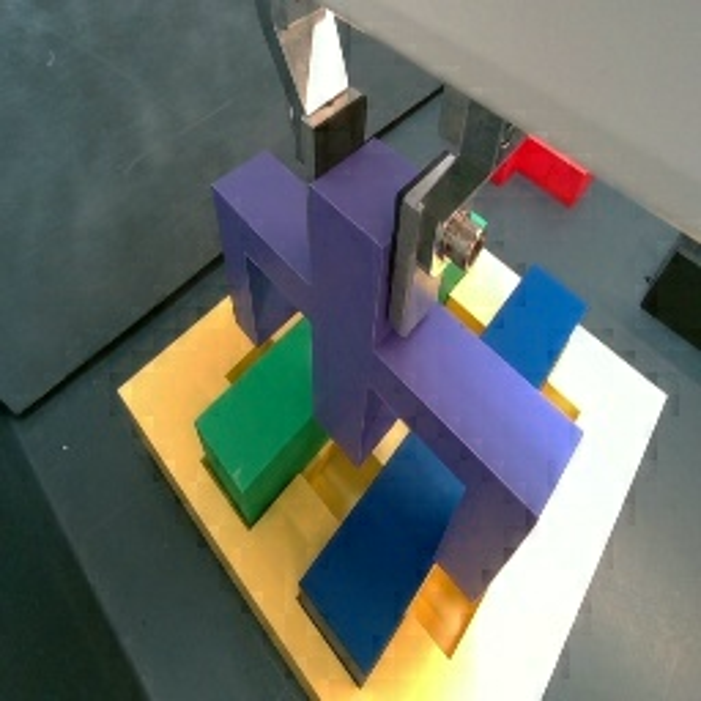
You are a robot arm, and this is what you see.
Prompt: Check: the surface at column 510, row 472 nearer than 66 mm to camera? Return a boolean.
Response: false

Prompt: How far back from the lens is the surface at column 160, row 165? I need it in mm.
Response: 323 mm, roughly.

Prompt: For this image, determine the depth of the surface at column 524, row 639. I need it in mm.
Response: That's 191 mm.

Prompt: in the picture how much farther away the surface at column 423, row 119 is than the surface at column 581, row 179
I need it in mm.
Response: 81 mm behind.

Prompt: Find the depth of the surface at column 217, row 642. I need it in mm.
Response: Around 230 mm.

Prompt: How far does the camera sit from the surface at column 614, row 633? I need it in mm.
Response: I'd estimate 244 mm.

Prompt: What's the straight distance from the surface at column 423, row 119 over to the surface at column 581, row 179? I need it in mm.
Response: About 174 mm, straight-line.

